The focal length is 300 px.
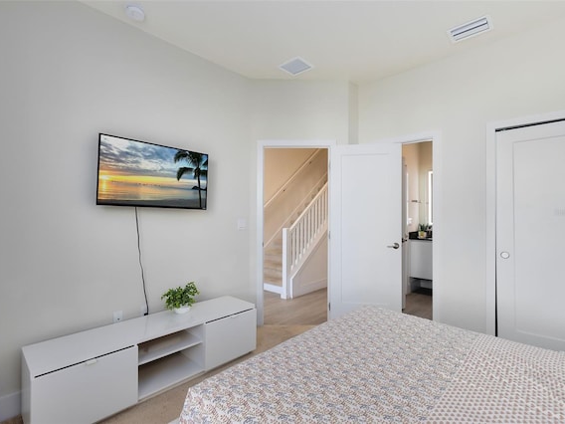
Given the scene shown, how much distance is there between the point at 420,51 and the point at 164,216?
2966mm

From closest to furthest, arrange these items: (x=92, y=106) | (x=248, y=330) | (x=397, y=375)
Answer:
(x=397, y=375), (x=92, y=106), (x=248, y=330)

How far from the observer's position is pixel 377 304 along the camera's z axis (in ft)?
11.2

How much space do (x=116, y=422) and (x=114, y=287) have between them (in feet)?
3.12

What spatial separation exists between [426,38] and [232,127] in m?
2.07

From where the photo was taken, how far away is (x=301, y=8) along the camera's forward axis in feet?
7.58

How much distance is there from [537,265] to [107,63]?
394cm

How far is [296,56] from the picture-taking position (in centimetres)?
299

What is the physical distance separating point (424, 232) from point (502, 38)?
2.96 m

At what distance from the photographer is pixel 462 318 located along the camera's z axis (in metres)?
2.99

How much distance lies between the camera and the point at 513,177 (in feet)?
8.83

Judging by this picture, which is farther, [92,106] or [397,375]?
[92,106]

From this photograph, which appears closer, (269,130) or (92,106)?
(92,106)

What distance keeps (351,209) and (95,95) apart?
2.73m

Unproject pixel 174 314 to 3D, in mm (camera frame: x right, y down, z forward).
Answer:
(-938, 883, 2520)

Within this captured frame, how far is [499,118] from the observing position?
9.11ft

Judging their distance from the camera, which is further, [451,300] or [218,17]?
[451,300]

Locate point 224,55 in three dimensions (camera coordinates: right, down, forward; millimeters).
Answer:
(-597, -1595, 2983)

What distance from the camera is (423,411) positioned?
107cm

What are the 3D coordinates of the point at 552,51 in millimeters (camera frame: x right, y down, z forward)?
(2237, -1333, 2537)

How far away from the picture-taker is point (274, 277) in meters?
4.99

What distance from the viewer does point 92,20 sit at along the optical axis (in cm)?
226

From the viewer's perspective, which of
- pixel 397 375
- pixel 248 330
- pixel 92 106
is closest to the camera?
pixel 397 375
